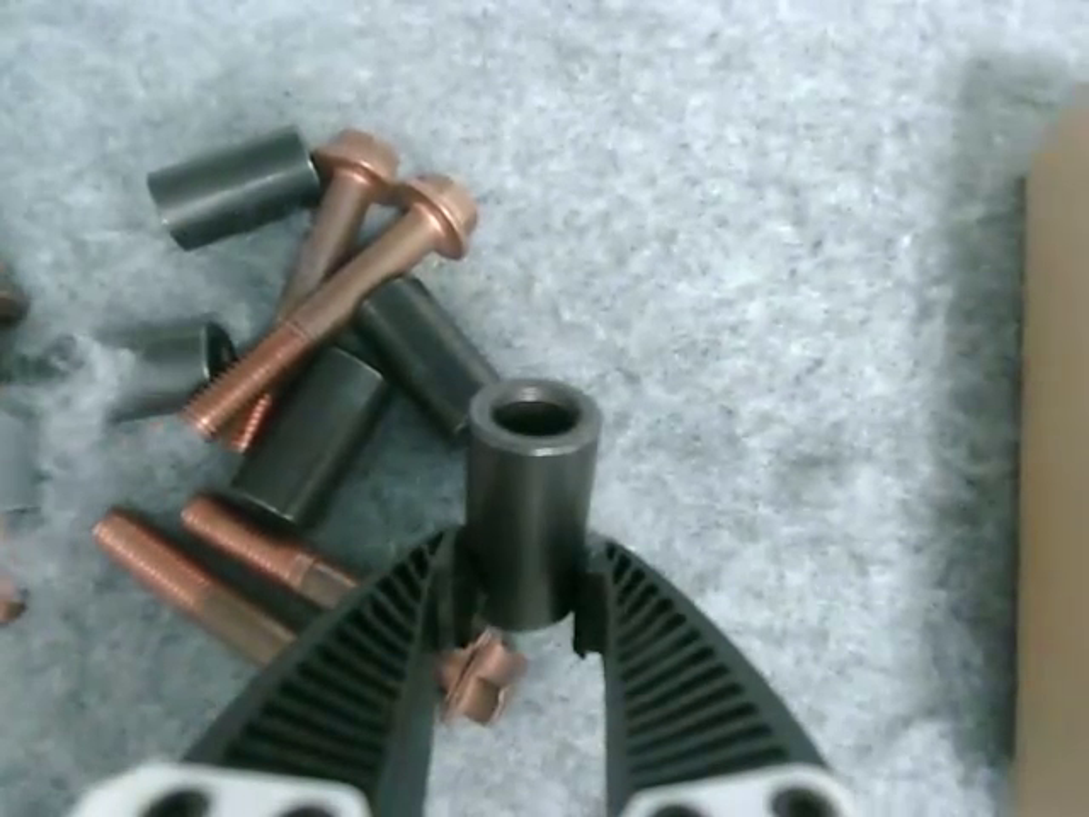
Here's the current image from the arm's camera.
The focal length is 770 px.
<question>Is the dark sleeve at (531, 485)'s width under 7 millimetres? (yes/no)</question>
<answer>No.</answer>
